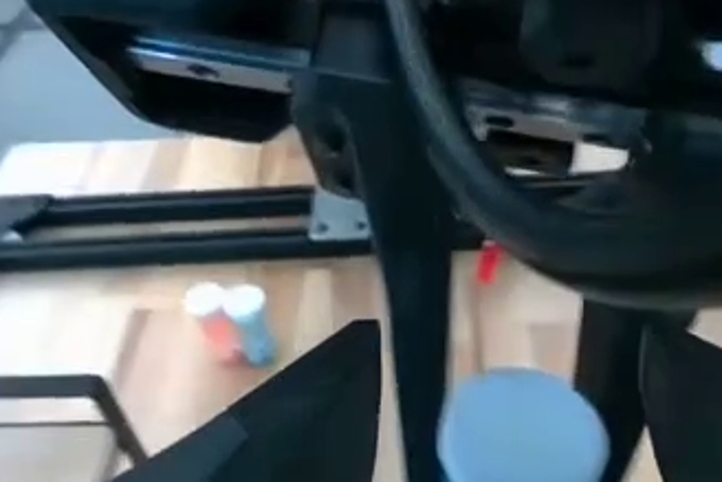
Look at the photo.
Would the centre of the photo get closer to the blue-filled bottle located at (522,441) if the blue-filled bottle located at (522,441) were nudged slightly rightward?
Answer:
No
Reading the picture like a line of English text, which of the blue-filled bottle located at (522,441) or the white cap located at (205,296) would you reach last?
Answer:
The blue-filled bottle
